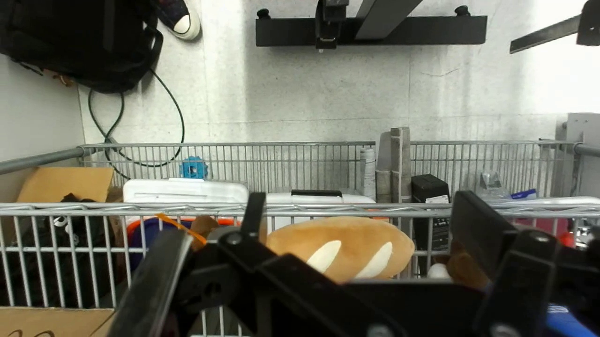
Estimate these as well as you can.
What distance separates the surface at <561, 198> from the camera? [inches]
33 in
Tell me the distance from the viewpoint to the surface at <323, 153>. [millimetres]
1000 mm
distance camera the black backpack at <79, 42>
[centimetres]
77 cm
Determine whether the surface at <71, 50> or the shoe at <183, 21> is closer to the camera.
the surface at <71, 50>
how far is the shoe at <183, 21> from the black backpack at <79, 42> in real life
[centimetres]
28 cm
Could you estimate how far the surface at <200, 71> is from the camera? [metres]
1.03 m
